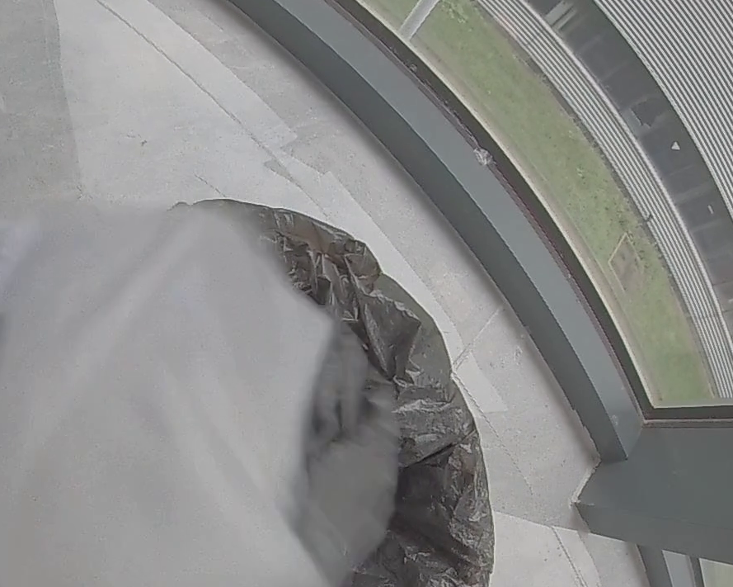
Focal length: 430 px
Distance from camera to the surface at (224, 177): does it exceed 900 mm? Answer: Nope
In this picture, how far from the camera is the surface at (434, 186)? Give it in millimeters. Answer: 493 mm
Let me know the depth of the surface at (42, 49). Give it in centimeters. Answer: 34.9 cm
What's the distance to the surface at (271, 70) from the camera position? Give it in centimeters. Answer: 45.9 cm
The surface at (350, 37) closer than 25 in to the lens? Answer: Yep
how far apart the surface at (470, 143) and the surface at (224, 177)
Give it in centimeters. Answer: 27.2 cm
